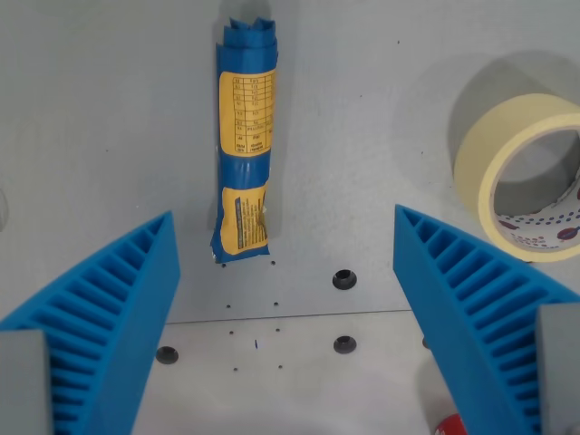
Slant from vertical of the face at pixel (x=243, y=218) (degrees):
83°
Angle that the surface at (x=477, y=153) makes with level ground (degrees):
89°
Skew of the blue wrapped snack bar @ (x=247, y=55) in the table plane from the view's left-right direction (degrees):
87°
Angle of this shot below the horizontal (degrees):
64°
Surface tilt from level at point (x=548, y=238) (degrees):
90°
